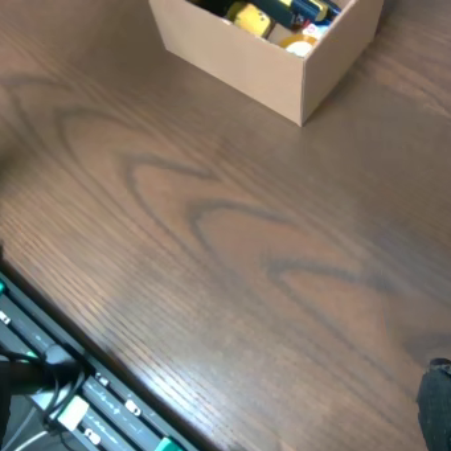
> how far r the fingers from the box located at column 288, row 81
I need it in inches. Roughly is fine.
Close to 14 inches.
